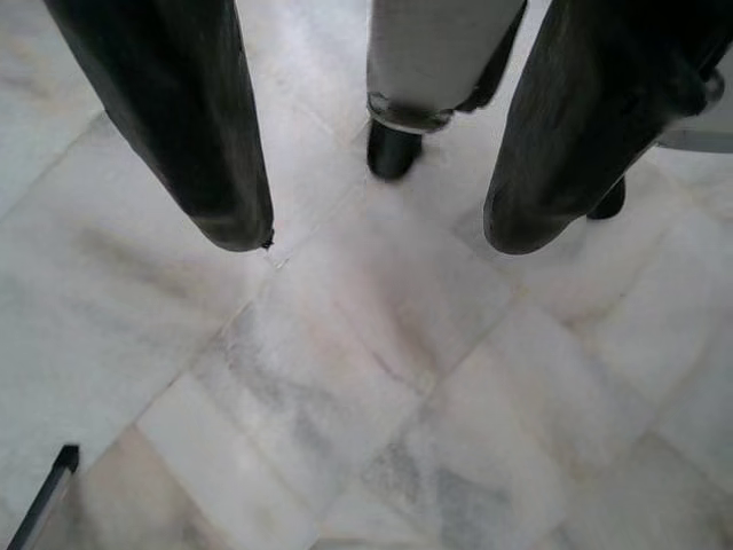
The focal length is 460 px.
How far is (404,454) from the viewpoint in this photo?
63.6 centimetres

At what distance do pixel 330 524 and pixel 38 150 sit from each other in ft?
2.129

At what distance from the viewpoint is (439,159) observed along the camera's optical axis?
61.1 centimetres

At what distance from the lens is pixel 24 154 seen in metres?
0.609

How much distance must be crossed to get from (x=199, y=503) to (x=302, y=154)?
1.650 ft

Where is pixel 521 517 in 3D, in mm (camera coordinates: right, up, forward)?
(219, -332, 643)

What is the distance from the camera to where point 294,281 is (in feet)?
2.043

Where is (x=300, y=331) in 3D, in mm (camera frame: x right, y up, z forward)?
(-91, -67, 627)

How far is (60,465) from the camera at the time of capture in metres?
0.599

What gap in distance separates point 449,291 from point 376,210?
0.488ft

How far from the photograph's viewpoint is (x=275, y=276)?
2.040 ft

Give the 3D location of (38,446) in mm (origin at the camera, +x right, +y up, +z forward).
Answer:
(-453, -225, 625)

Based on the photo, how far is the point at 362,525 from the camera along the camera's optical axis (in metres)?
0.640

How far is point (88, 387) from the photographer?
624 mm

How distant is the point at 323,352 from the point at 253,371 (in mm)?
100

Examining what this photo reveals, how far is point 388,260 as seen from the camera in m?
0.622

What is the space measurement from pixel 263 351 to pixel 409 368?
0.201 metres

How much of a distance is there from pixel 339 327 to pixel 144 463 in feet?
1.083
